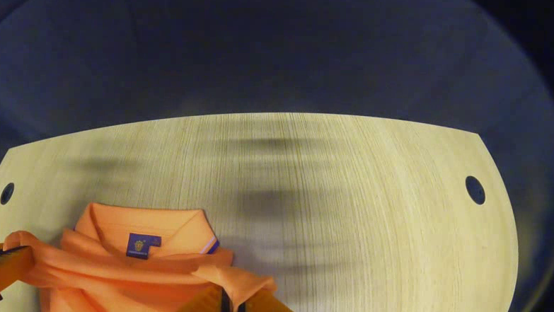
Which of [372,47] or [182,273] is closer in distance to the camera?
[182,273]

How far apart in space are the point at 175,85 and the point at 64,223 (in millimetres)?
257

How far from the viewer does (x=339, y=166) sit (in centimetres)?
27.5

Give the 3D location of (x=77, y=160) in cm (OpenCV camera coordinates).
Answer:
(-31.0, -0.7, 25.7)

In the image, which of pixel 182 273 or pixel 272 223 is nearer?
pixel 182 273

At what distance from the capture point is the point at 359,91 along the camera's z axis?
28.5cm

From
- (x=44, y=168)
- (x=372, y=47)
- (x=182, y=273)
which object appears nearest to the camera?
(x=182, y=273)

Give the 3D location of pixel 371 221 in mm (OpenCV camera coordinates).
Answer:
(108, 76, 226)

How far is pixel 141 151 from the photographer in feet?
0.896

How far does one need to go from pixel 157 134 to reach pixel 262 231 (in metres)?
0.218

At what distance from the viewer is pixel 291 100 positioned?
0.307 meters

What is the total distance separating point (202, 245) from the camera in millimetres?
188

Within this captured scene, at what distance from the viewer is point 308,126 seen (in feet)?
1.043

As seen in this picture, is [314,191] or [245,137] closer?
[314,191]

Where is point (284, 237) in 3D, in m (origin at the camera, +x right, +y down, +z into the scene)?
(0.009, 0.089, 0.209)

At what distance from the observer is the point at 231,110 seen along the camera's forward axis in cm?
31.7

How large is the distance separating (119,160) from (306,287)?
0.295 m

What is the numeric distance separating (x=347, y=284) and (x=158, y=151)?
289 millimetres

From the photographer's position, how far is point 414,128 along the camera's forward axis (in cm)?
34.0

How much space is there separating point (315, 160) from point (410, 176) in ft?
0.455

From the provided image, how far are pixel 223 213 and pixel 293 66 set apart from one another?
0.202m

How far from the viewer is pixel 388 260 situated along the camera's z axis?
0.196 m

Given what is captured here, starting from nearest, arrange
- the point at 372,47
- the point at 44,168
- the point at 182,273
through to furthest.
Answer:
the point at 182,273
the point at 372,47
the point at 44,168
